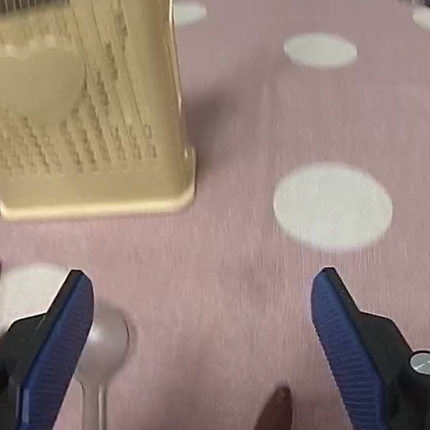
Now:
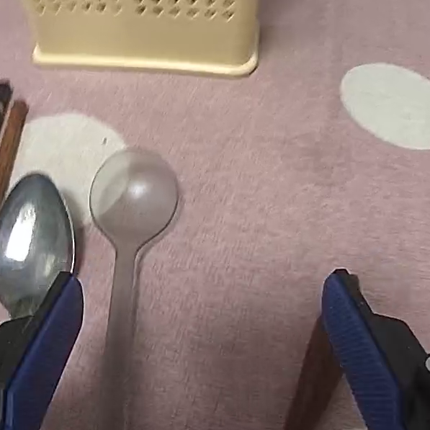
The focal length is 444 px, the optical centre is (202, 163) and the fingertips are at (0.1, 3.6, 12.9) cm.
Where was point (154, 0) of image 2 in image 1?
[89, 156]
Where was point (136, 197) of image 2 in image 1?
[96, 339]
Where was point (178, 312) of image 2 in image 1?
out of view
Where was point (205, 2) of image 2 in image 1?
[132, 152]
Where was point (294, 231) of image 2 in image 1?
[234, 352]
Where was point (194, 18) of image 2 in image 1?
[127, 168]
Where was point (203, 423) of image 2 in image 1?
out of view
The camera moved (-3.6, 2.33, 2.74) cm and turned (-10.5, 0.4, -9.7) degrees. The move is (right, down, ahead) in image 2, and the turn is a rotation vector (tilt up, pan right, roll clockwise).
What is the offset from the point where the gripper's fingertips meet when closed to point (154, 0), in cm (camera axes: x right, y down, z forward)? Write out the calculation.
Match in image 1: (89, 156)
Lens distortion: large, but it mostly cancels out here
Without the rotation = (89, 156) rotated by (10.5, -0.4, 9.7) degrees = (93, 54)
Parallax in x = 93 - 154 = -61 px
Pixels from centre = 93 - 202 = -109 px
Depth = (focal length * move right - pixels from centre * move ahead) / parallax = (444 * (-3.6) - (-109) * 2.74) / (-61) = (-1598.4 - (-298.66)) / (-61) = -1299.74 / (-61) = 21.3 cm
Right of the camera: about -2.4 cm
Down from the camera: about -8.2 cm
From the fingertips = (right, down, depth) - fingertips = (-2.4, -8.2, 21.3) - (0.1, 3.6, 12.9) = (-2.5, -11.8, 8.4) cm
Between the fingers? no
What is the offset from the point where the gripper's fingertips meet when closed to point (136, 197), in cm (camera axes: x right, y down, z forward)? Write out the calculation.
Match in image 1: (96, 339)
Lens distortion: too large to triangulate
Estimated depth: about 18.2 cm
Right of the camera = (x - centre x) * depth / focal length = (136 - 202) * 18.2 / 444 = -2.7 cm
Down from the camera = (y - centre y) * depth / focal length = (197 - 163) * 18.2 / 444 = 1.4 cm
From the fingertips = (right, down, depth) - fingertips = (-2.7, 1.4, 18.2) - (0.1, 3.6, 12.9) = (-2.8, -2.2, 5.3) cm
Between the fingers? no
